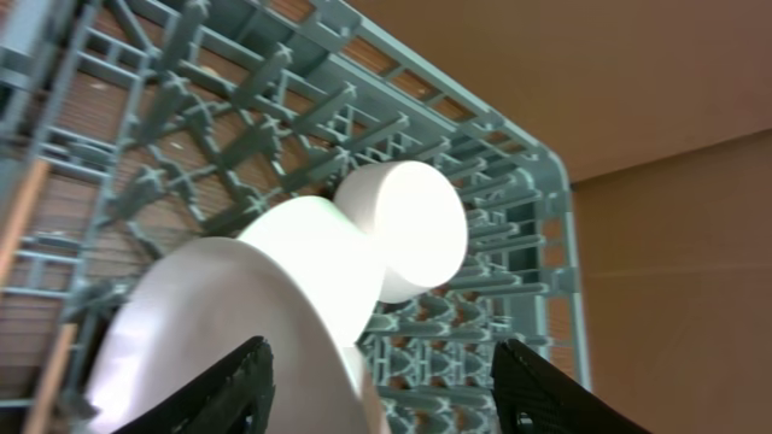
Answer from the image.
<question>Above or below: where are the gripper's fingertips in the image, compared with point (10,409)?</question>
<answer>above</answer>
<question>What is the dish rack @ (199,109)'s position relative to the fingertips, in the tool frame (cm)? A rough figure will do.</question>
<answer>left: 12 centimetres; up: 3 centimetres; forward: 19 centimetres</answer>
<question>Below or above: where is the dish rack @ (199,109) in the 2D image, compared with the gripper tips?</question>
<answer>above</answer>
